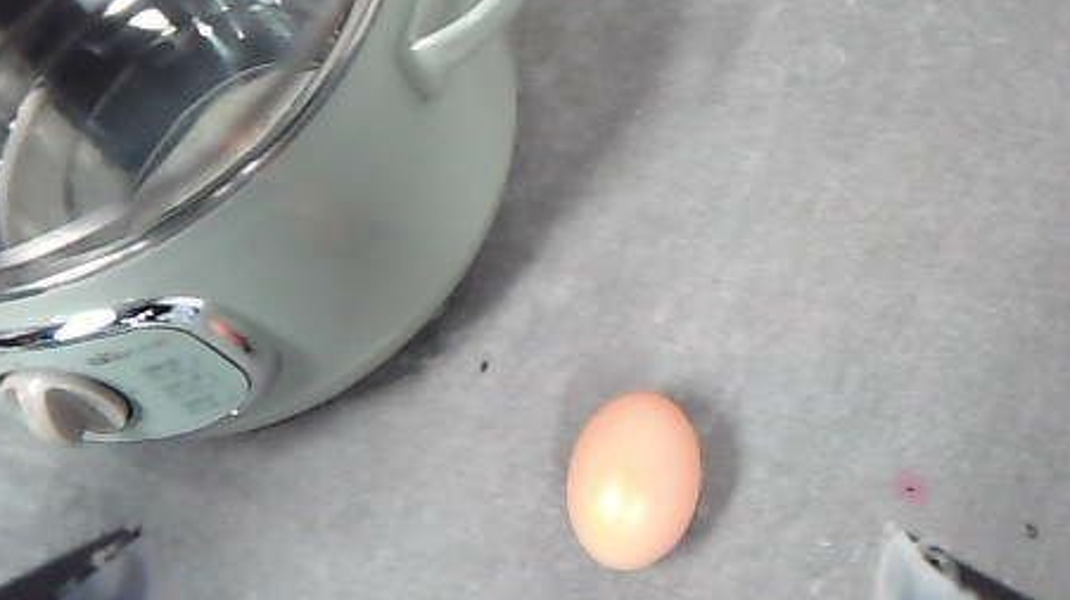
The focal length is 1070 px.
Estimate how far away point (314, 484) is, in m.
0.404
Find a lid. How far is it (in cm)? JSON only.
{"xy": [17, 81], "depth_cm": 42.0}
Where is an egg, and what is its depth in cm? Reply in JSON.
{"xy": [634, 461], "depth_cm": 33.7}
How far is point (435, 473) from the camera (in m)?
0.393
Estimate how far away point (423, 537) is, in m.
0.384
